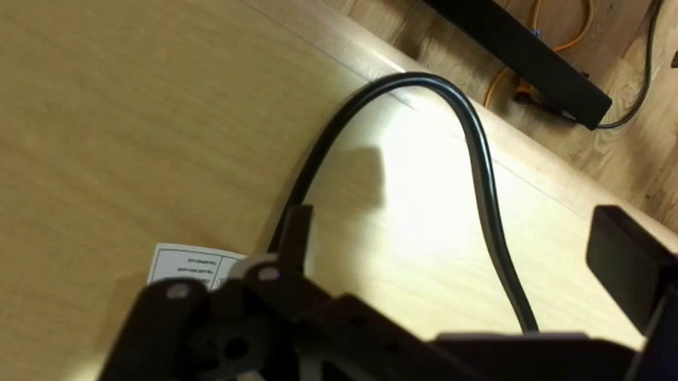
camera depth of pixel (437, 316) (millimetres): 297
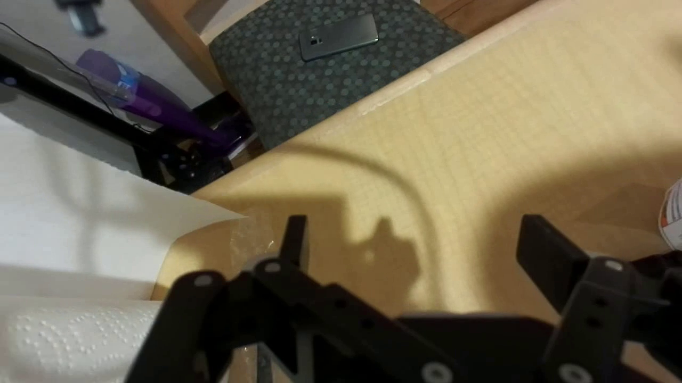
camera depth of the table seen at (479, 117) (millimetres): 342
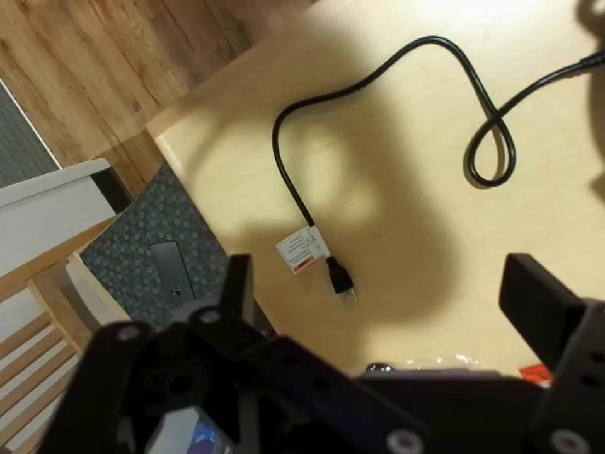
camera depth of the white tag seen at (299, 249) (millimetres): 617
